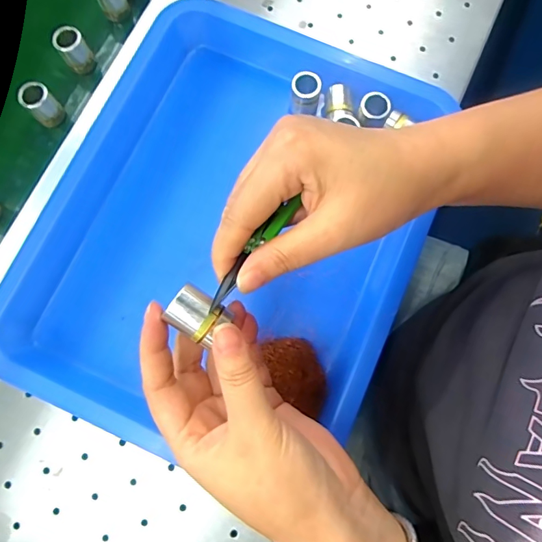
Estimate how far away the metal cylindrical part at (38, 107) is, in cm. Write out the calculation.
Edge pixels: (22, 85), (61, 122)
True span ≈ 4.5 cm
Span in the image = √((61 - 22)² + (122 - 85)²) = 54 px
Focal length ≈ 430 px
Distance from the camera = focal length · true span / span in the image = 430 · 4.5 / 54 = 35.8 cm
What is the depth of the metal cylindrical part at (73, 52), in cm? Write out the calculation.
Edge pixels: (58, 27), (91, 71)
True span ≈ 4.6 cm
Span in the image = √((91 - 58)² + (71 - 27)²) = 55 px
Distance from the camera = focal length · true span / span in the image = 430 · 4.6 / 55 = 36.0 cm
